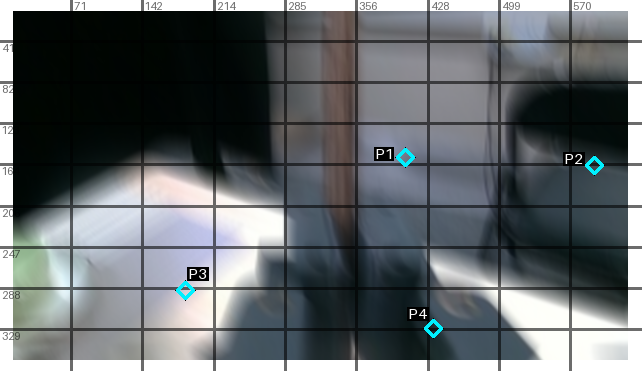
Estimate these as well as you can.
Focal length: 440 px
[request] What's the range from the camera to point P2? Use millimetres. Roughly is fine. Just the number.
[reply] 1087
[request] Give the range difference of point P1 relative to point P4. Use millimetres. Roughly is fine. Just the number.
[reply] 1997
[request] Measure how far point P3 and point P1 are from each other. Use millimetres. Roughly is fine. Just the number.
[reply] 1685
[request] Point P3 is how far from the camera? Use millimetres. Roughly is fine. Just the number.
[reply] 489
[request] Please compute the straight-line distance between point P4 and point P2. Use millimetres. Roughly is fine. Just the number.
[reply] 1207
